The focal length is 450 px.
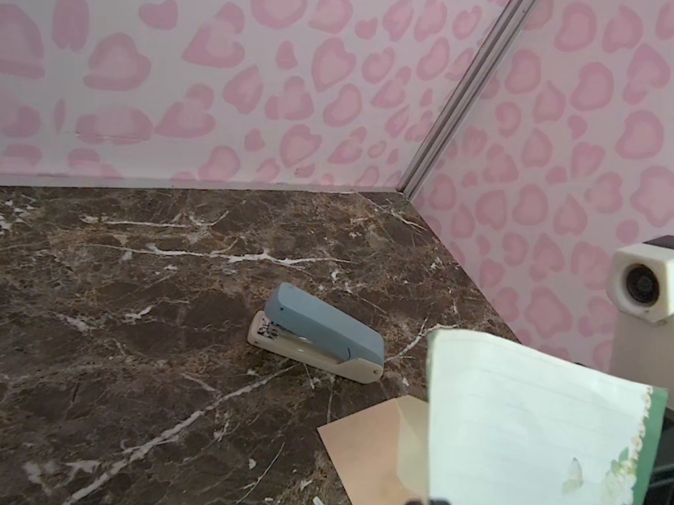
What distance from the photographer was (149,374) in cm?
44.5

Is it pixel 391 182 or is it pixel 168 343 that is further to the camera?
pixel 391 182

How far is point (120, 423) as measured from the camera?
1.331ft

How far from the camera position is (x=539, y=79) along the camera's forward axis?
746 millimetres

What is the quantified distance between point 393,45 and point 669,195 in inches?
18.69

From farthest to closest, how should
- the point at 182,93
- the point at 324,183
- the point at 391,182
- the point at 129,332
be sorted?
the point at 391,182 → the point at 324,183 → the point at 182,93 → the point at 129,332

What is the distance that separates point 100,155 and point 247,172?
190mm

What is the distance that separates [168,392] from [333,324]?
0.530 ft

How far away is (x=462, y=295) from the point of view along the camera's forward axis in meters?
0.754

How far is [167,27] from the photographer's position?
0.532 m

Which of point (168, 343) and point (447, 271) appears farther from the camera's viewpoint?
point (447, 271)

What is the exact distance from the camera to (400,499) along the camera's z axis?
0.449 metres

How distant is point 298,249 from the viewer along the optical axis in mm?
652

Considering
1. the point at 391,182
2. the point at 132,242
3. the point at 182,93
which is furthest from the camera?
the point at 391,182

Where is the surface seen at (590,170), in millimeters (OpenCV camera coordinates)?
(425, -129, 694)

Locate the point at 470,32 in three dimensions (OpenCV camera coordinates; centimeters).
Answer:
(23.3, -35.3, 75.7)

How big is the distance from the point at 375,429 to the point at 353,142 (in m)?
0.470

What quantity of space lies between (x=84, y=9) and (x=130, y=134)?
0.452ft

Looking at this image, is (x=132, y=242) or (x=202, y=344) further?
(x=132, y=242)

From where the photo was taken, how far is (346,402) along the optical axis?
20.02 inches

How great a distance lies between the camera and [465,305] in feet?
2.435

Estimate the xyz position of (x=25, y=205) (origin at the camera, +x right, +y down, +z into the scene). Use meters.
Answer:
(-0.298, -0.043, 0.520)

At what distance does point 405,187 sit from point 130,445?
0.685 m
